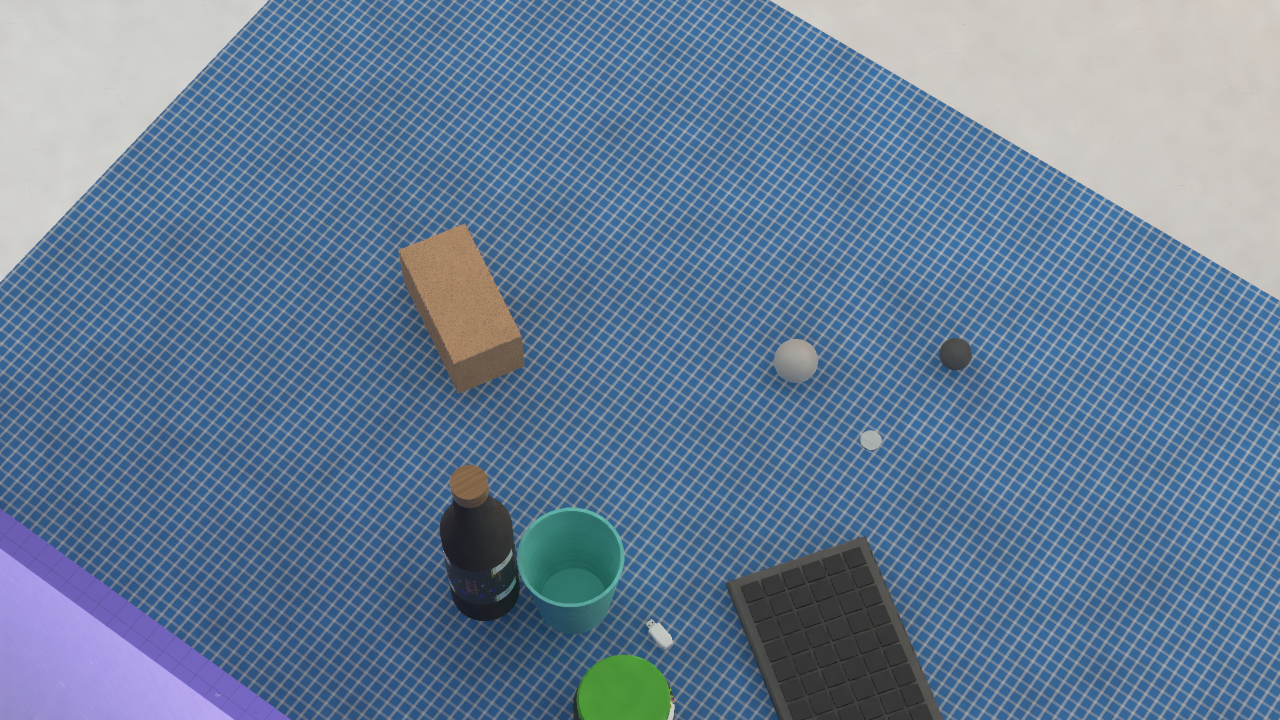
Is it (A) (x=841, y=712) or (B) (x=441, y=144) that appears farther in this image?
(B) (x=441, y=144)

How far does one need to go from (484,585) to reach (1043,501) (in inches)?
20.01

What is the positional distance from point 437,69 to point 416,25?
56 mm

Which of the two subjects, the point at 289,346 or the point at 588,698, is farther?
the point at 289,346

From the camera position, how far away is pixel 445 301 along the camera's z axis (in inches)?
87.29

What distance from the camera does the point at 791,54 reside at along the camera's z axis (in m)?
2.408

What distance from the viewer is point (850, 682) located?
82.92 inches

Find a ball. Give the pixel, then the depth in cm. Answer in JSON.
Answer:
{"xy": [955, 354], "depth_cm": 223.1}

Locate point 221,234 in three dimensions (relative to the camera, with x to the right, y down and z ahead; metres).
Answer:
(-0.392, -0.118, 2.319)

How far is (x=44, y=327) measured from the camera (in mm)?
2275

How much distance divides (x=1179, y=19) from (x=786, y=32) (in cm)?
113.9

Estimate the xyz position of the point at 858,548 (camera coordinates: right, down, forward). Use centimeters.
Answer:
(19.1, 16.4, 215.8)

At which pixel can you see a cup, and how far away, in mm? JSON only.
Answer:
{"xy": [571, 567], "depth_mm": 2162}

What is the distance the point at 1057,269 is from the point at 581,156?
461 millimetres

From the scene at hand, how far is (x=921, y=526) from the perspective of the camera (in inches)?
86.05

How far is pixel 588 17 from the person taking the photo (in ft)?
7.966

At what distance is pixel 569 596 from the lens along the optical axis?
7.060 ft

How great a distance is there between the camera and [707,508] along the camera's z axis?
7.196 ft
